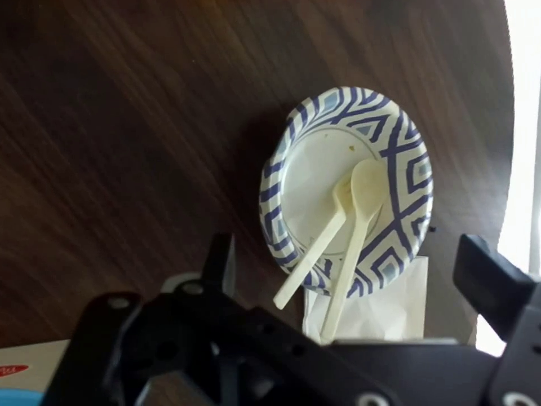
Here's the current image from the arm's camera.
Input: how far the pale fork at <314, 251> from the white napkin at <382, 312>
A: 28 millimeters
B: 120 millimeters
C: 252 millimeters
D: 58 millimeters
Output: B
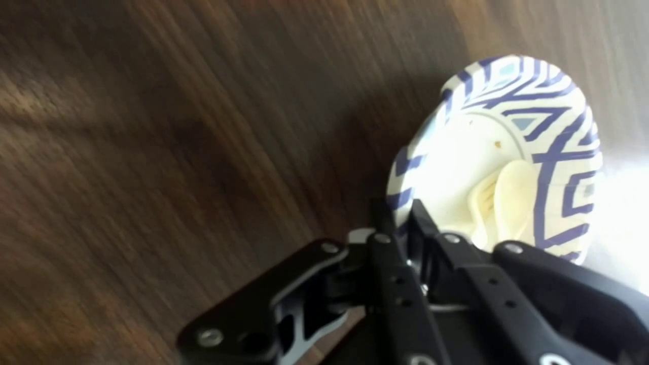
Input: how far the pale plastic spoon at <514, 194> from pixel <141, 77>
A: 198 millimeters
B: 93 millimeters
Output: A
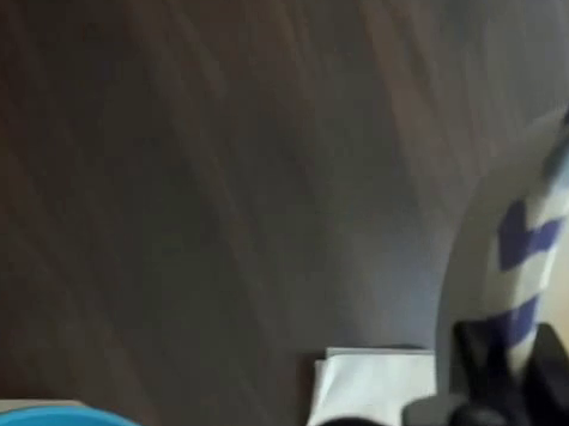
Input: how far pixel <96, 275> from pixel <114, 180>
A: 67 millimeters
B: 28 millimeters
C: 43 millimeters
D: 18 millimeters
Output: C
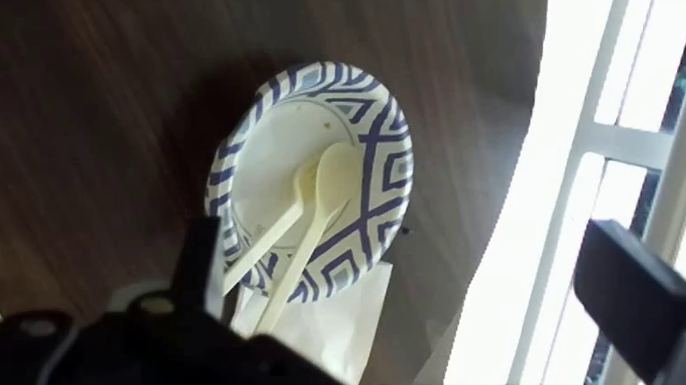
Input: how far the pale spoon at <335, 179> from pixel <38, 14>
A: 132 millimeters
B: 212 millimeters
C: 340 millimeters
D: 546 millimeters
Output: B
